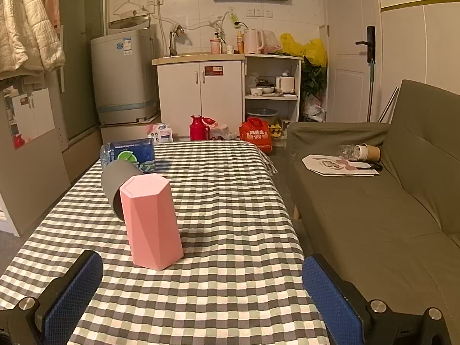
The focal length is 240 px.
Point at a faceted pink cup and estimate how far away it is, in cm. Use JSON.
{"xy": [150, 220], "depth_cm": 23.5}
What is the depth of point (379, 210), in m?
0.642
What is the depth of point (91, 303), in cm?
21.2
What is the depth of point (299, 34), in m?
1.844
